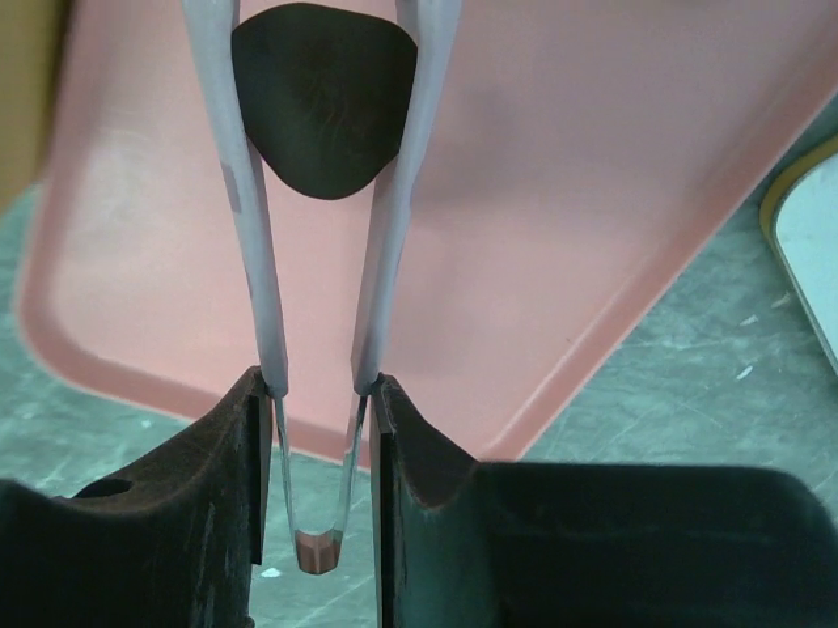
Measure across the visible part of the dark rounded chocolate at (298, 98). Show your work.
Actual size ≈ 2.7 cm
Endpoints: (237, 87), (405, 117)
Apparent size = sqrt((405 - 237)^2 + (117 - 87)^2) = 171 px
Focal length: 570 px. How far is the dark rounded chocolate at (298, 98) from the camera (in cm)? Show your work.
Distance from the camera = focal length * actual size / apparent size = 570 * 2.7 / 171 = 9.0 cm
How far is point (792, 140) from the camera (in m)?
0.194
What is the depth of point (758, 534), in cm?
3.1
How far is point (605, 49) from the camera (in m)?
0.181
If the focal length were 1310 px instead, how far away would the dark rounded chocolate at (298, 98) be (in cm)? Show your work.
Distance from the camera = focal length * actual size / apparent size = 1310 * 2.7 / 171 = 20.7 cm
